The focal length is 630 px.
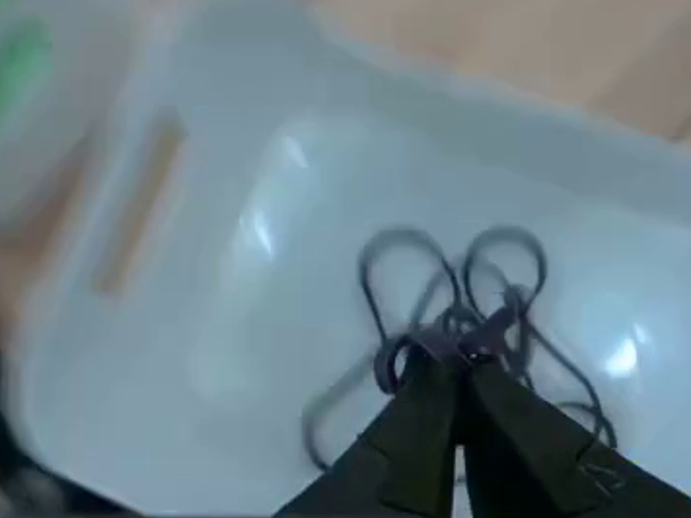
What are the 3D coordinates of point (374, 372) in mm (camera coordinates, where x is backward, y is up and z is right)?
(-228, -41, 11)

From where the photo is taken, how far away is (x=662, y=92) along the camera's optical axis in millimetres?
228

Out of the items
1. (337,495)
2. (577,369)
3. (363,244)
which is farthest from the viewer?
(363,244)

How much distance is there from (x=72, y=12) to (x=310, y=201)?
3.96 inches

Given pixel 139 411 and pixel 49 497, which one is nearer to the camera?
pixel 139 411

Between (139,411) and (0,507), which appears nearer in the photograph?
(139,411)

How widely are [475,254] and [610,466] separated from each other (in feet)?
0.547

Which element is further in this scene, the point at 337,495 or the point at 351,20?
the point at 351,20

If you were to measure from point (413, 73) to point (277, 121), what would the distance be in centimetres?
5.8

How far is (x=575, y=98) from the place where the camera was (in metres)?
0.235

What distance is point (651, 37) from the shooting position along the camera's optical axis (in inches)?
9.12

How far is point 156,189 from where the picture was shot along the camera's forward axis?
0.254 m

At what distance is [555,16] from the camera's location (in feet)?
0.792

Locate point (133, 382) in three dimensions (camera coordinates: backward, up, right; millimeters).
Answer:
(-216, -41, -70)

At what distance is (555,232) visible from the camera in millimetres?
224

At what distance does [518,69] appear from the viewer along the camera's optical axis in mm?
241

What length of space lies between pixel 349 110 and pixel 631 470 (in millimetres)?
207

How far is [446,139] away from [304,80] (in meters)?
0.064

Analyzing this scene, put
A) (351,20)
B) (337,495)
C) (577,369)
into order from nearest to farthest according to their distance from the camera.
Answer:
(337,495) < (577,369) < (351,20)

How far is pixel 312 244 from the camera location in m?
0.243

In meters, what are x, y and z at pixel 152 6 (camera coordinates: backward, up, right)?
(-0.267, 0.103, -0.078)

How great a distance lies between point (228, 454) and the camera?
0.235m

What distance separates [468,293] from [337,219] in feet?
0.187
